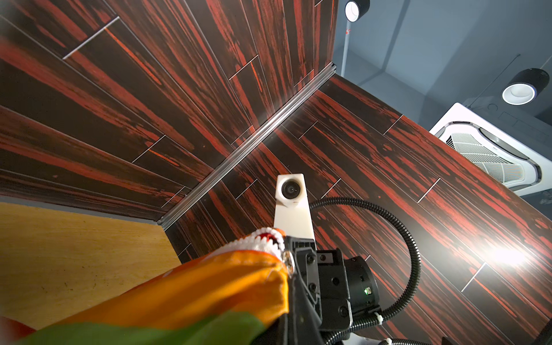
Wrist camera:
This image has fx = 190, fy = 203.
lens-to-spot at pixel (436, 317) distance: 54 centimeters
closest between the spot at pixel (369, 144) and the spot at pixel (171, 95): The spot at pixel (171, 95)
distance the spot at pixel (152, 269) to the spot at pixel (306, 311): 63 centimeters
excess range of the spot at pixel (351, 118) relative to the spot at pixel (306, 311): 70 centimeters
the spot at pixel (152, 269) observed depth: 53 centimeters
